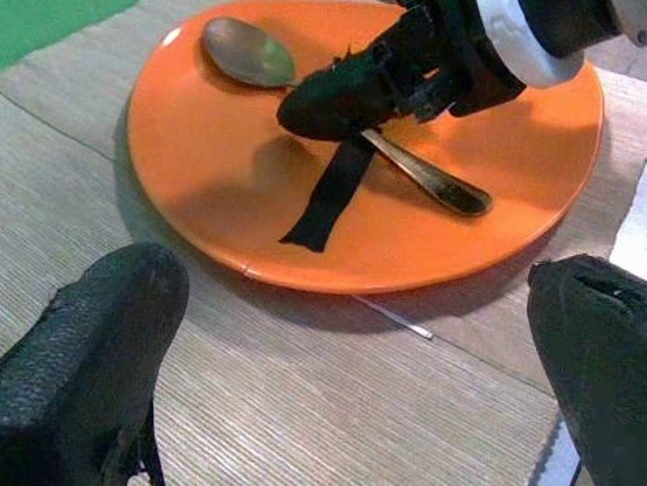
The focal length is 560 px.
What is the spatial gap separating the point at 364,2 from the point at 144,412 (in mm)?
326

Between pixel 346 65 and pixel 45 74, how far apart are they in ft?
0.614

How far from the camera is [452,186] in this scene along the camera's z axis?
0.237 metres

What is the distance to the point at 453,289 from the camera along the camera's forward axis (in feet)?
0.693

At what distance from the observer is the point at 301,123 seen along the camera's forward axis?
0.255 m

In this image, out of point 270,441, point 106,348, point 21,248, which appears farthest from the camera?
point 21,248

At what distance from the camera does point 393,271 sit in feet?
0.687

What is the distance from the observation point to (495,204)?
0.237m

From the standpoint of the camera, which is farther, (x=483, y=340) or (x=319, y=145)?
(x=319, y=145)

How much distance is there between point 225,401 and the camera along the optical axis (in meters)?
0.183

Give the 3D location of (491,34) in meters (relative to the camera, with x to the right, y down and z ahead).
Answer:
(0.055, -0.068, 0.180)

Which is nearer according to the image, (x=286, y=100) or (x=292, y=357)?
(x=292, y=357)

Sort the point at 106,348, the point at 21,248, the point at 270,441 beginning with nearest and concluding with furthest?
1. the point at 106,348
2. the point at 270,441
3. the point at 21,248

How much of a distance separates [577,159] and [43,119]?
0.859 feet

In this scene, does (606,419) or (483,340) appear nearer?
(606,419)

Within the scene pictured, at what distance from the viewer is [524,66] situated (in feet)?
0.602

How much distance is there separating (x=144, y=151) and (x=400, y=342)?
5.48 inches

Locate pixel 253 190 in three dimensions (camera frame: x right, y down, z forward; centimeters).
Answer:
(-3.1, -2.2, 24.3)

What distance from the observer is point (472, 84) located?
0.674 ft

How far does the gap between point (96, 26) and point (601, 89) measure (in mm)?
296

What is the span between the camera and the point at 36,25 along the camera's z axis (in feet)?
1.038

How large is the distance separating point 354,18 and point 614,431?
0.297 m

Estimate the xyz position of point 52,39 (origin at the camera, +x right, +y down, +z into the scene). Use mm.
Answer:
(-164, -123, 328)
